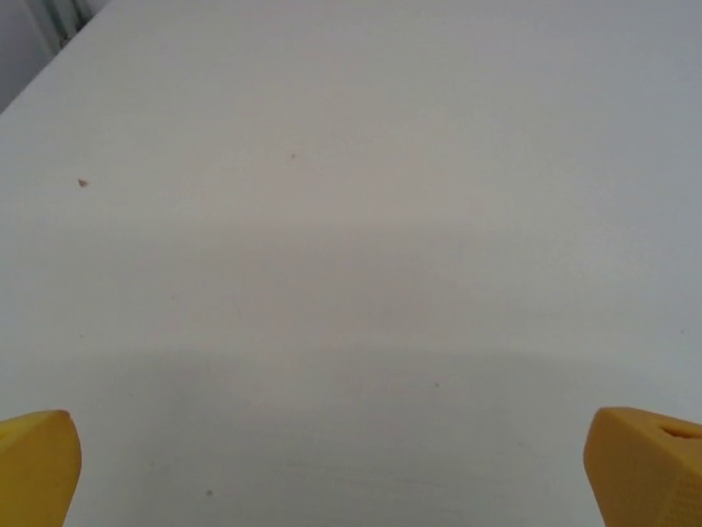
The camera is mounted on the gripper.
<question>Work out how far the spot at pixel x=369, y=188 is from the camera's viewpoint.</question>
<answer>9.5 inches</answer>
<question>Depth-wise, how much farther is the spot at pixel x=447, y=12 than the spot at pixel x=134, y=319?</question>
<answer>6.0 inches</answer>
<question>Find the distance between the spot at pixel x=197, y=455 and the camera.</question>
<answer>6.4 inches</answer>
<question>distance from camera to the spot at pixel x=544, y=227?</question>
<answer>8.7 inches</answer>
